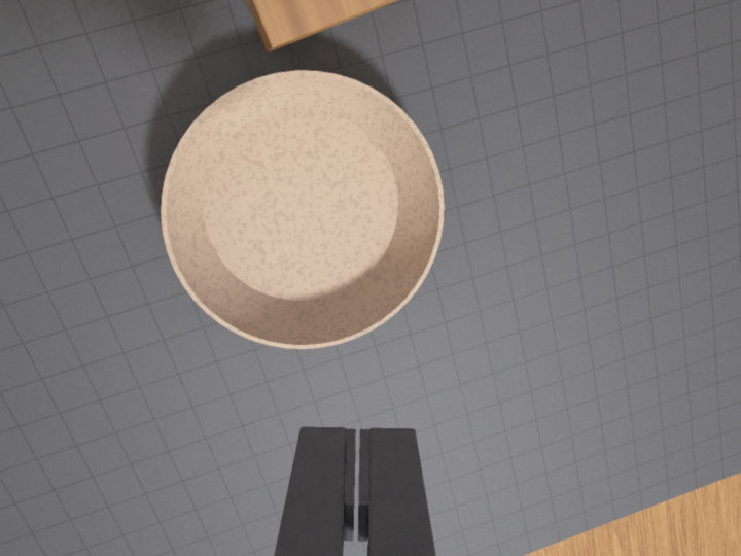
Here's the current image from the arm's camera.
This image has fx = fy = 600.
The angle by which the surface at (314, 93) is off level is 58°.
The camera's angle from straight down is 21°.
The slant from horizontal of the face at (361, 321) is 65°.
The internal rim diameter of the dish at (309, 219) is 10 centimetres.
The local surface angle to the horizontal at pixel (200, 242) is 56°.
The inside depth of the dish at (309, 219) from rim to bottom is 2 centimetres.
